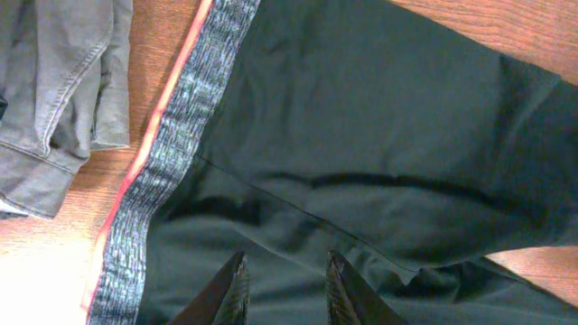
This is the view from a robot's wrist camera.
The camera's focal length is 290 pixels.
Should someone behind the camera, looking the same way, grab the waistband seen at (172, 154) with their right or left hand if they want to reach across their body?
A) left
B) right
Answer: B
Would the grey garment seen at (54, 90) get closer to the centre if the camera's view shifted left?
A) no
B) yes
Answer: B
